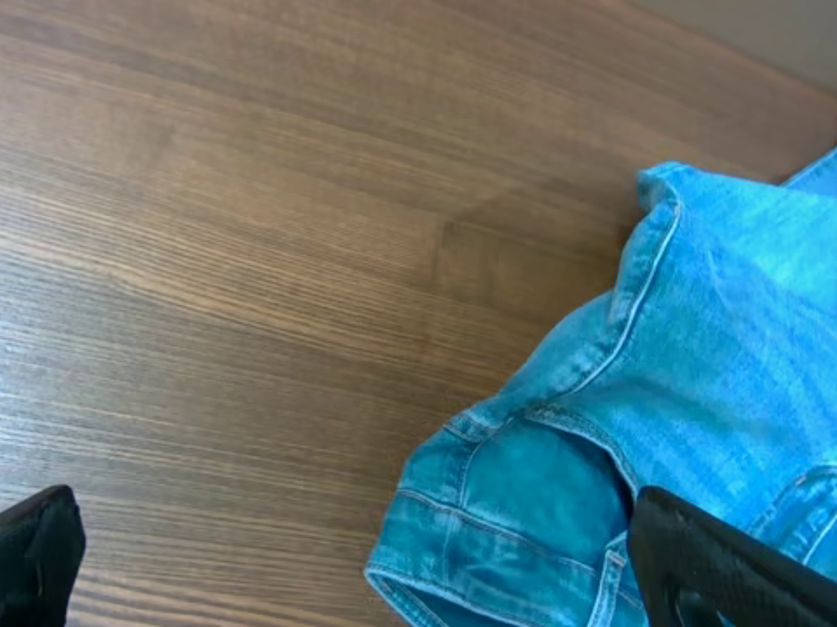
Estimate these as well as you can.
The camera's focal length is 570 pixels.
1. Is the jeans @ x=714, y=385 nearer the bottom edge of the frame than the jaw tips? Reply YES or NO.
NO
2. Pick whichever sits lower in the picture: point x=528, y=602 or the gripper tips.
Point x=528, y=602
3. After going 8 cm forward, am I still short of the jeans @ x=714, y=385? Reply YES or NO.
YES
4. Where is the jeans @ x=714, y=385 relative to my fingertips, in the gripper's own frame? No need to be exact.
Right: 17 cm, down: 7 cm and forward: 15 cm
